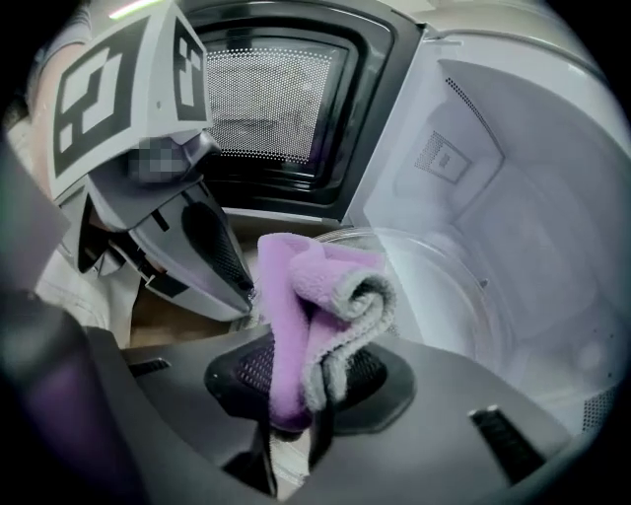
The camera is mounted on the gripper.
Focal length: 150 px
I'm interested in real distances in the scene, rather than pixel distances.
How far is the spot at pixel 374,238 to the spot at pixel 288,309? No need to be exact.
115 mm
depth from camera for the spot at pixel 234,342
No need to be exact.
63 mm
How far is the spot at pixel 285,250 away from the spot at pixel 187,189? No need to be exact.
85 mm
